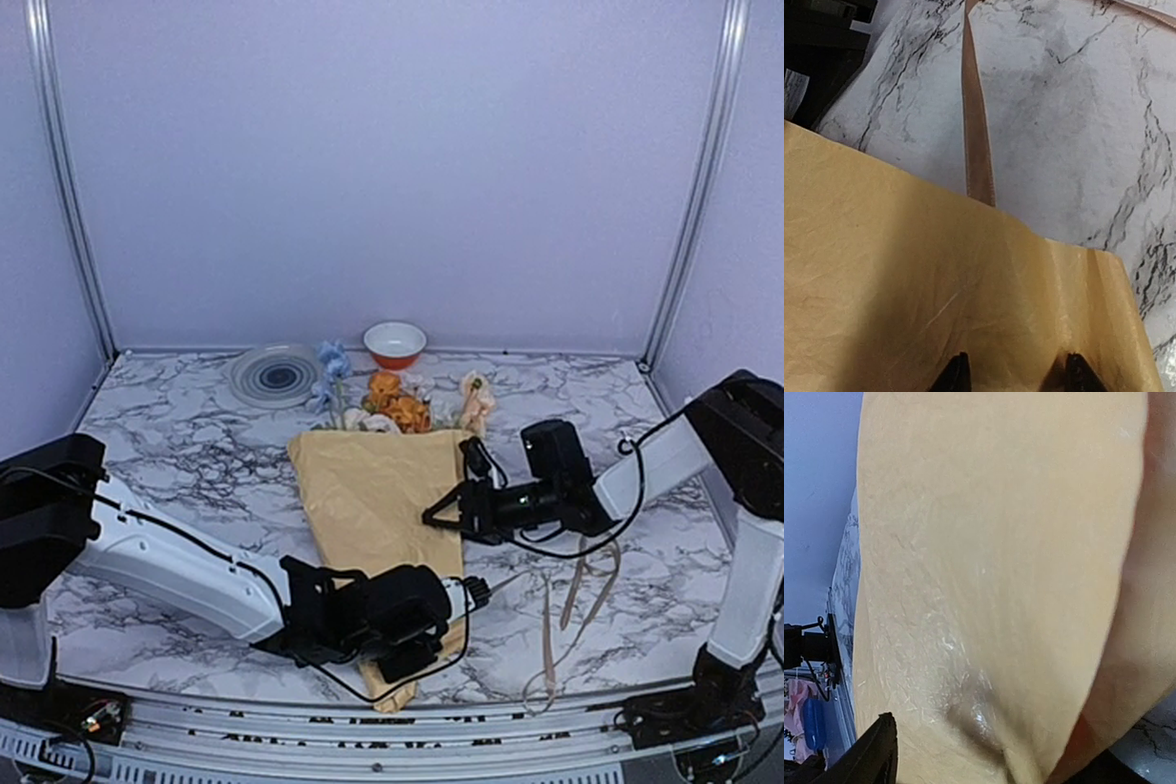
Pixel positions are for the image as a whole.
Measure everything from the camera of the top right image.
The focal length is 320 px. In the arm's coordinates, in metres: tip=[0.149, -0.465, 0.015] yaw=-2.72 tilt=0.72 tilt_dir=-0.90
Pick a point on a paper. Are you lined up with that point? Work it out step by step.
Paper: pixel (894, 299)
Where the gripper would land if lowered vertically: (1018, 368)
Offset right in the image: about -0.045 m
Offset up in the image: about 0.021 m
Image right, in the arm's axes = (cos(yaw), sin(yaw)) = (cos(-2.72), sin(-2.72)) = (-0.912, -0.409)
Image up, in the arm's axes = (-sin(yaw), cos(yaw)) = (0.409, -0.912)
Move = offset right * image right + offset up * image up = -0.045 * (-0.912, -0.409) + 0.021 * (0.409, -0.912) = (0.050, -0.001) m
Goal = tip + move = (0.149, -0.465) + (0.050, -0.001) = (0.199, -0.466) m
Distance to move = sqrt(0.050^2 + (-0.001)^2) = 0.050 m
Lined up (within 0.02 m)? 0.050 >= 0.02, so no
